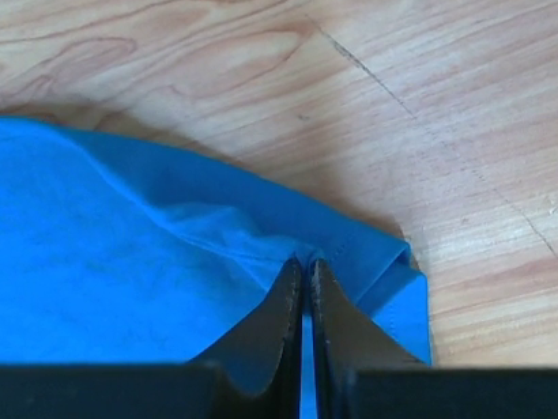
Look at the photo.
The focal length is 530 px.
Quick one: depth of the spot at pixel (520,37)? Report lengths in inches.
The camera is separated from the spot at pixel (520,37) by 6.2 inches.
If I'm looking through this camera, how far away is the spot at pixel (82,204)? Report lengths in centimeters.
From where the picture was taken, the spot at pixel (82,204) is about 18.6 centimeters away.
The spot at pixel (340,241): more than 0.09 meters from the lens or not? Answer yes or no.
Yes.
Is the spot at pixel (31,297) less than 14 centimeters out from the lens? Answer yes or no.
No.
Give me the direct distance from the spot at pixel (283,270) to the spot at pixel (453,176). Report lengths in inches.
The direct distance between the spot at pixel (283,270) and the spot at pixel (453,176) works out to 3.0 inches.
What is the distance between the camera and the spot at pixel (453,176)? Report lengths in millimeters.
The camera sees the spot at pixel (453,176) at a depth of 176 millimeters.
